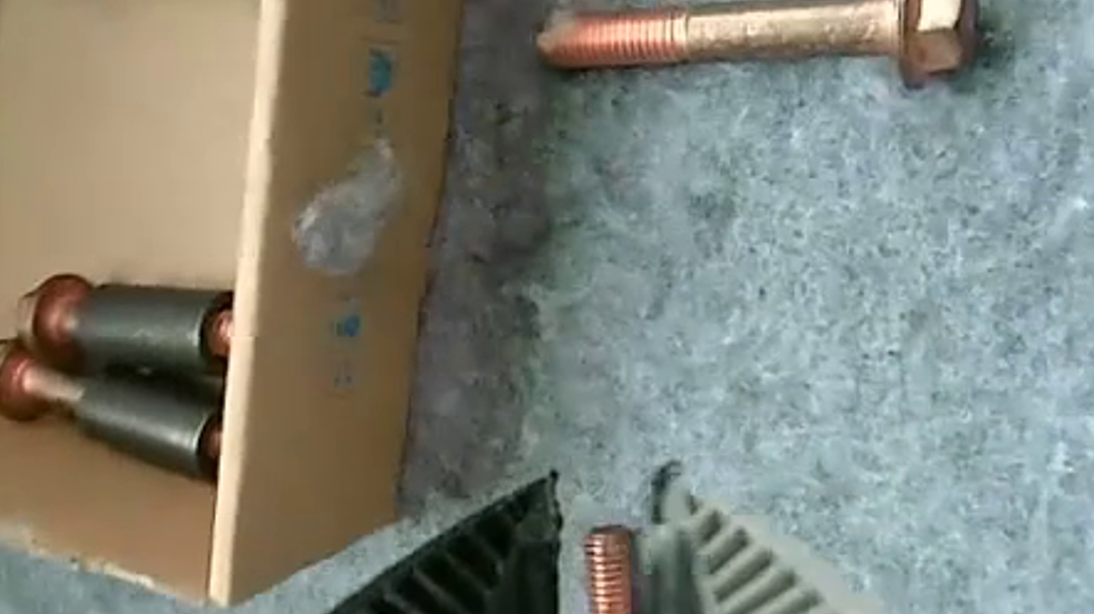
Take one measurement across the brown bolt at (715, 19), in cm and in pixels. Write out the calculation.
Physical size ≈ 7.4 cm
Endpoints: (550, 19), (976, 19)
Size in pixels = 976 − 550 = 426 px
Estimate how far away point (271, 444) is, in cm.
18.9
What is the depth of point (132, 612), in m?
0.271
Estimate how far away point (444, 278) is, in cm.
22.4
